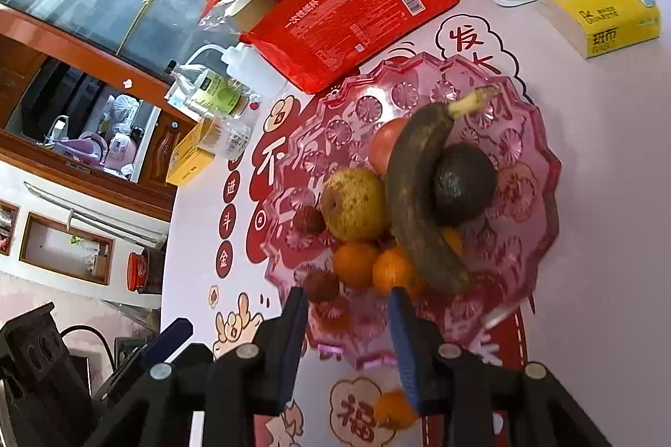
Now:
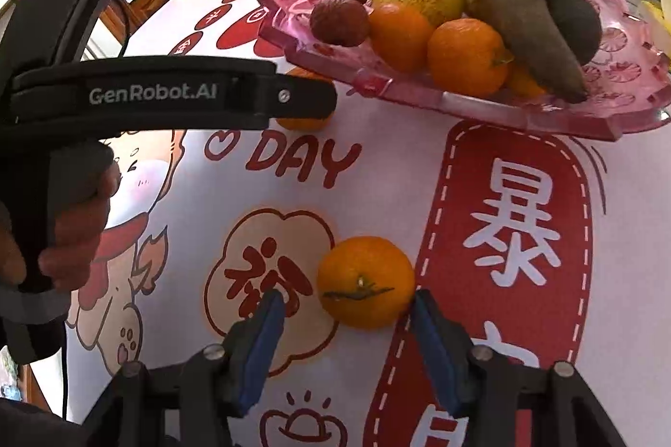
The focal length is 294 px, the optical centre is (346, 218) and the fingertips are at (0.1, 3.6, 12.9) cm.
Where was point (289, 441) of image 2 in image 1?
out of view
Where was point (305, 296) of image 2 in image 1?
[377, 417]
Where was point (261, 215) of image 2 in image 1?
[341, 384]
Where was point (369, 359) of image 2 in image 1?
[415, 435]
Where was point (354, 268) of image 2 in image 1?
[393, 405]
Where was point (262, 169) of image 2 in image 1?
[329, 359]
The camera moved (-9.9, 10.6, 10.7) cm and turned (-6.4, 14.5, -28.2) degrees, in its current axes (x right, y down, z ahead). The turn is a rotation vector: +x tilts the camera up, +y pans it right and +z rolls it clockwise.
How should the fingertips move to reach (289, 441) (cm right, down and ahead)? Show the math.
In image 1: out of view, so can't triangulate
Depth by eye: about 11.4 cm
Right of the camera: about -2.9 cm
Down from the camera: about 11.2 cm
From the fingertips = (right, down, depth) - fingertips = (-2.9, 11.2, 11.4) - (0.1, 3.6, 12.9) = (-3.0, 7.6, -1.5) cm
Between the fingers? no
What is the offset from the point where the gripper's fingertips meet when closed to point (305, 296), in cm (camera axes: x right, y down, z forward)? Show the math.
In image 1: (377, 417)
Lens distortion: too large to triangulate
Depth by eye: about 14.1 cm
Right of the camera = (x - centre x) * depth / focal length = (305 - 346) * 14.1 / 294 = -2.0 cm
Down from the camera = (y - centre y) * depth / focal length = (296 - 218) * 14.1 / 294 = 3.7 cm
From the fingertips = (right, down, depth) - fingertips = (-2.0, 3.7, 14.1) - (0.1, 3.6, 12.9) = (-2.1, 0.1, 1.2) cm
Between the fingers? maybe
